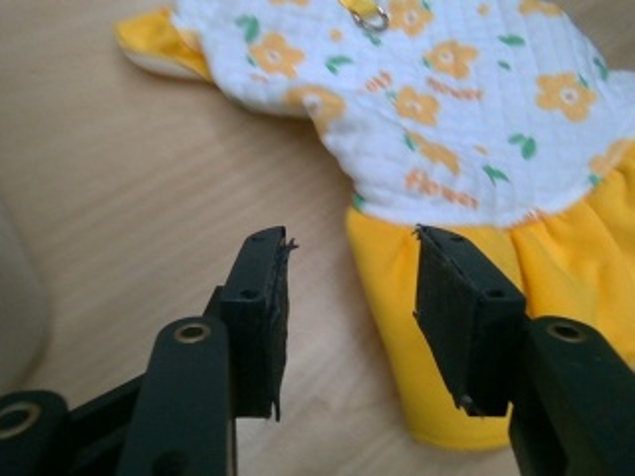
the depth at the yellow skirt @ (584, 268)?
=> Its depth is about 17.4 cm.
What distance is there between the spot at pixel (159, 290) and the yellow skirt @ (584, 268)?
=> The distance is about 16.8 cm.
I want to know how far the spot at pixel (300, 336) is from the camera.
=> 15.8 cm or so.
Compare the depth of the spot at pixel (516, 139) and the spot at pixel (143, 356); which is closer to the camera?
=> I'd say the spot at pixel (143, 356).
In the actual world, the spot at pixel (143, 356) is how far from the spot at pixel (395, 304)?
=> It comes to 8.9 cm.
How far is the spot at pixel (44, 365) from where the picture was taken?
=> It's roughly 14.5 cm from the lens.
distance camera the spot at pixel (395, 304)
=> About 13.4 cm from the camera.
